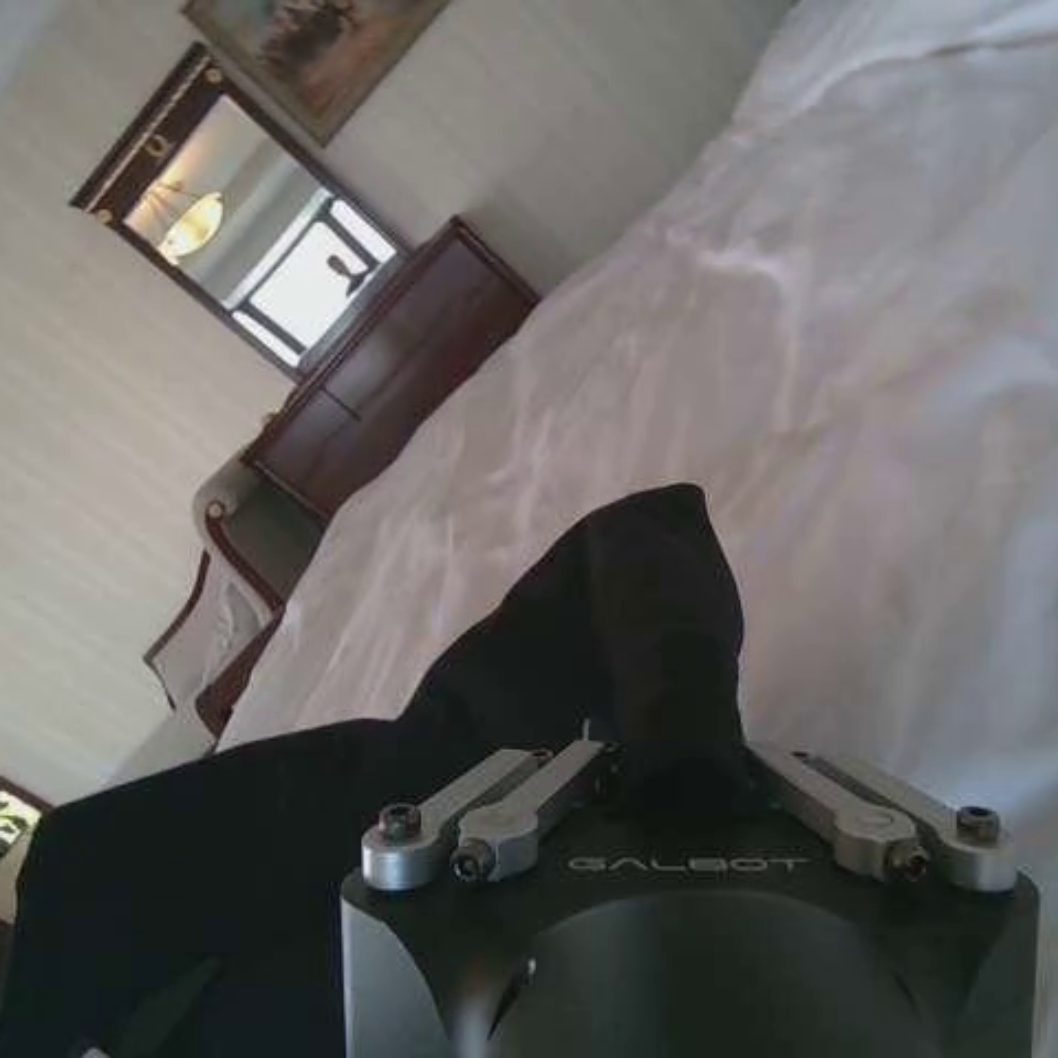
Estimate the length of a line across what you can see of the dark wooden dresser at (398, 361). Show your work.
Physical size ≈ 113.4 cm
Edge pixels: (280, 486), (497, 257)
Apparent size = √((497 − 280)² + (486 − 257)²) = 315 px
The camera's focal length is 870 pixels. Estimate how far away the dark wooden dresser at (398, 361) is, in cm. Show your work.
Distance = focal length × physical size ÷ apparent size = 870 × 113.4 ÷ 315 = 313.2 cm
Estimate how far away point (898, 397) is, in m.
0.40
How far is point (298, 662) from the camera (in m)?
1.01
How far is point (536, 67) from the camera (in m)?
3.19
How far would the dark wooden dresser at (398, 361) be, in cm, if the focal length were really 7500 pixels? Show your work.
Distance = focal length × physical size ÷ apparent size = 7500 × 113.4 ÷ 315 = 2700.0 cm
